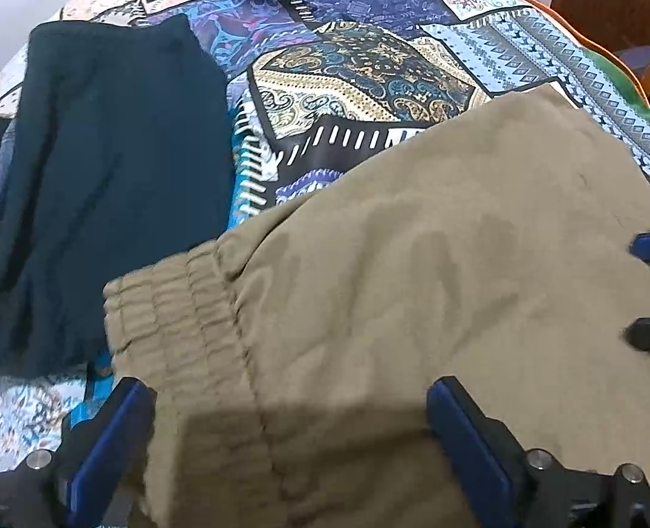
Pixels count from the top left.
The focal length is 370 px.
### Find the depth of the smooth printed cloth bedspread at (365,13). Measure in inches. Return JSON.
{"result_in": 15.6}

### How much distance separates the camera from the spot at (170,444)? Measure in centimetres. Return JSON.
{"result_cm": 9.5}

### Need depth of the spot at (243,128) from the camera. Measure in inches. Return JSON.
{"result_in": 9.1}

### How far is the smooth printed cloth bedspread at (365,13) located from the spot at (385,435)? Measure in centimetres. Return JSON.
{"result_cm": 47.5}

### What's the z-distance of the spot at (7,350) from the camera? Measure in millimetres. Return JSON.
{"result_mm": 176}

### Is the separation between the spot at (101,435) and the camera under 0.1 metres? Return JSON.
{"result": true}

